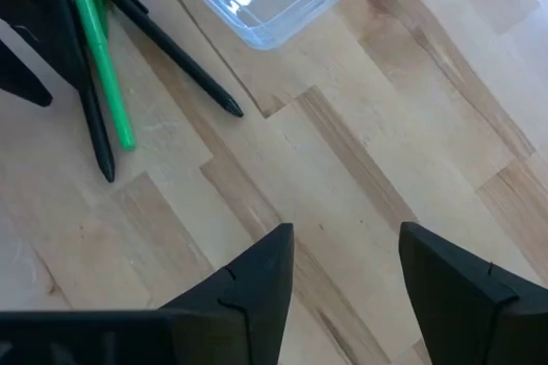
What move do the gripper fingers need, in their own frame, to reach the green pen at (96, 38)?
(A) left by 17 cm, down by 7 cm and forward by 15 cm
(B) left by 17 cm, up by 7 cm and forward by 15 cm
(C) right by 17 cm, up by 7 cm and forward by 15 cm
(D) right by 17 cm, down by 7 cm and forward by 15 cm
(B) left by 17 cm, up by 7 cm and forward by 15 cm
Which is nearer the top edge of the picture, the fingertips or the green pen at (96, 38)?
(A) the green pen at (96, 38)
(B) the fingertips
(A) the green pen at (96, 38)
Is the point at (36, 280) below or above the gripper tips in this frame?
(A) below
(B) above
(A) below
